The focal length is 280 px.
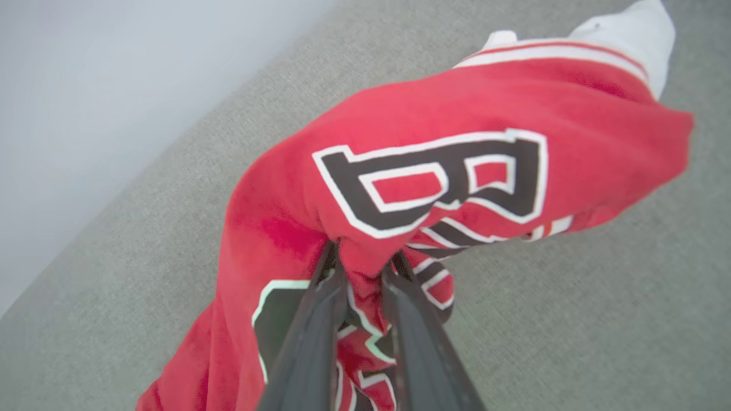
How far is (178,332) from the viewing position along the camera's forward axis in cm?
20.1

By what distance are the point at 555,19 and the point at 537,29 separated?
0.055 feet

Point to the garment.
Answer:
(457,108)

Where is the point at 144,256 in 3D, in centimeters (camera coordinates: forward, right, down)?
(22.8, -18.1, 4.9)

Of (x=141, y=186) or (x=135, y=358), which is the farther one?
(x=141, y=186)

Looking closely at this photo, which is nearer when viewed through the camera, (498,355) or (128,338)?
(498,355)

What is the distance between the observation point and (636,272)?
0.154m

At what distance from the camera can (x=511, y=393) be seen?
0.153 metres

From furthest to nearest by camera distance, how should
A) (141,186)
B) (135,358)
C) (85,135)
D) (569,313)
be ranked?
1. (85,135)
2. (141,186)
3. (135,358)
4. (569,313)

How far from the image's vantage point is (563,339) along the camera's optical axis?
0.503 ft

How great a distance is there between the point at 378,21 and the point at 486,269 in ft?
0.718

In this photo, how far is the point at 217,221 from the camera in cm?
21.9

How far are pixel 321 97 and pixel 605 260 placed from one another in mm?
224

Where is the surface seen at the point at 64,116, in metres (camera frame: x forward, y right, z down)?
(0.273, -0.307, -0.083)

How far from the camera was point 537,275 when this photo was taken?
16.3 centimetres

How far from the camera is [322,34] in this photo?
9.71 inches

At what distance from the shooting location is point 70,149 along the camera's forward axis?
0.305 meters

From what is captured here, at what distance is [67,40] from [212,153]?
0.523 feet
